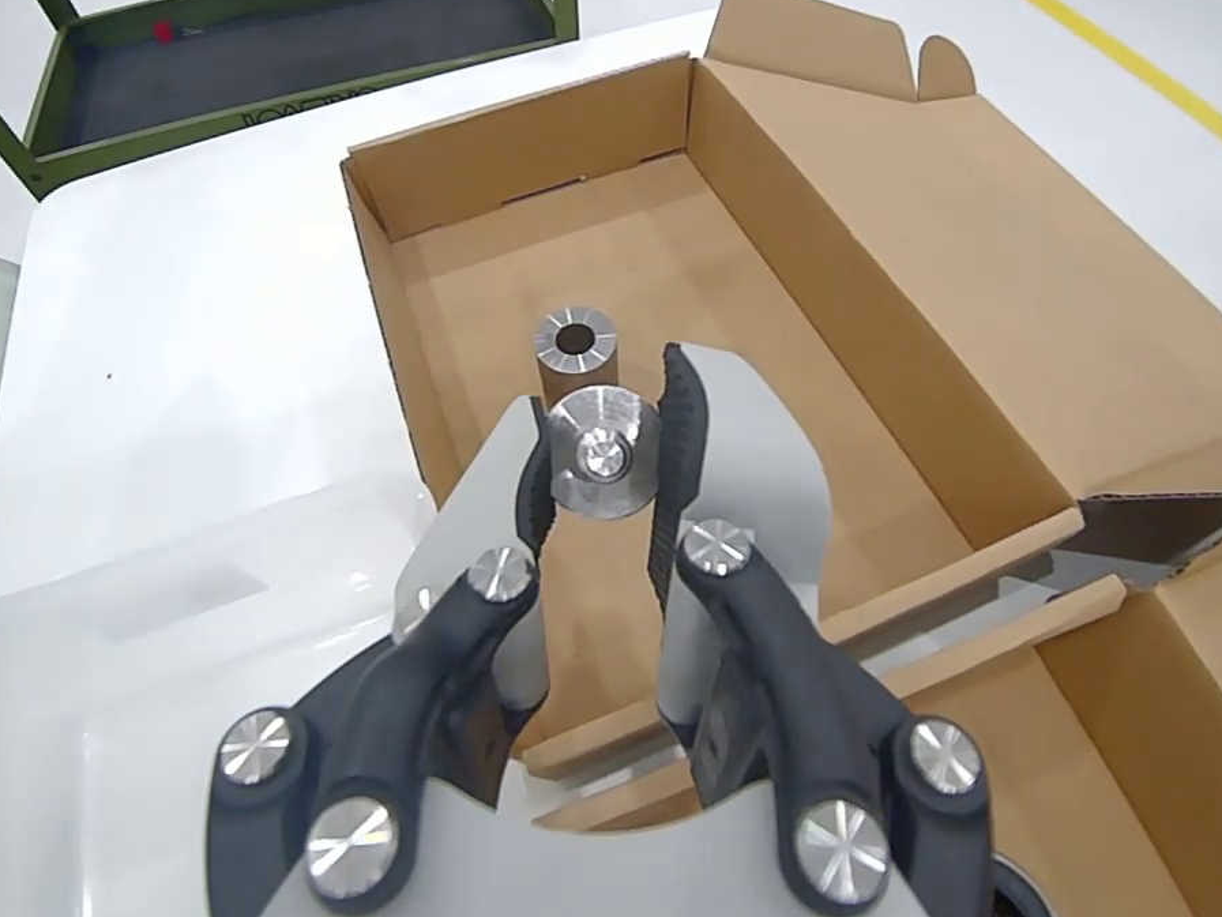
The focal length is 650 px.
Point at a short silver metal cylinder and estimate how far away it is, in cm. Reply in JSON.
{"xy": [572, 339], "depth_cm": 30.4}
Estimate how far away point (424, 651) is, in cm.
7.7
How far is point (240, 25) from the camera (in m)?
0.907
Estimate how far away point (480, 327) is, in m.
0.364
